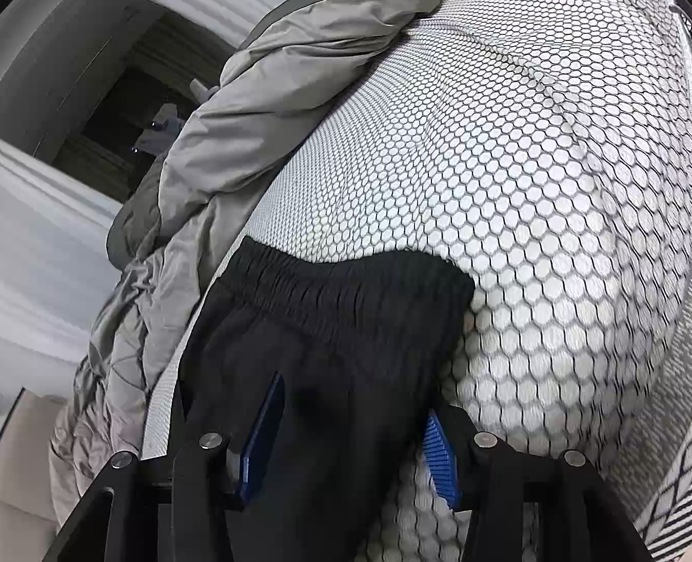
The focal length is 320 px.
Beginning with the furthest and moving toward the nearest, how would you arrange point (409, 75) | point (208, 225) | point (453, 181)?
point (208, 225)
point (409, 75)
point (453, 181)

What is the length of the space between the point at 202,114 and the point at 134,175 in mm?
3220

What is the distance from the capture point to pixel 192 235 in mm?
540

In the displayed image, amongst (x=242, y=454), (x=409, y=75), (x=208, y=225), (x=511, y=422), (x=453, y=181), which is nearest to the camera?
(x=242, y=454)

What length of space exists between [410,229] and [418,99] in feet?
0.470

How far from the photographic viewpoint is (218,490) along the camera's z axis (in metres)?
0.059

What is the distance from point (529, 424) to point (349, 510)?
0.256 ft

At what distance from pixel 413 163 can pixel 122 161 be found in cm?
368.0

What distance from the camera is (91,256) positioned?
51.87 inches

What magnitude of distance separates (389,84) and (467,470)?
360 mm

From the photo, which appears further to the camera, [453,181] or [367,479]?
[453,181]

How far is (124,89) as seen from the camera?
237.5 centimetres

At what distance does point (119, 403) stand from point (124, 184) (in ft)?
10.029

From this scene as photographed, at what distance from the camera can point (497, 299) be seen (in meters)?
0.117

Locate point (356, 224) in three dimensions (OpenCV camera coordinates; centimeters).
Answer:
(0.8, -4.1, 22.4)

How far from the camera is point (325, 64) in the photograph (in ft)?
1.156

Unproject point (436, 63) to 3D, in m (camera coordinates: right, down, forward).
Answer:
(0.086, -0.211, 0.243)

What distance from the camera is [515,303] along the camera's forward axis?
0.361ft

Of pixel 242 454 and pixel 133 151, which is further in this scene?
pixel 133 151

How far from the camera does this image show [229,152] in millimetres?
451

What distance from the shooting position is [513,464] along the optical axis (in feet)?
0.199

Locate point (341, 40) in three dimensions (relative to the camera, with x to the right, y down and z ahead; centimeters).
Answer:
(-0.6, -32.7, 33.5)

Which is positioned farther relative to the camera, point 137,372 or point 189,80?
point 189,80
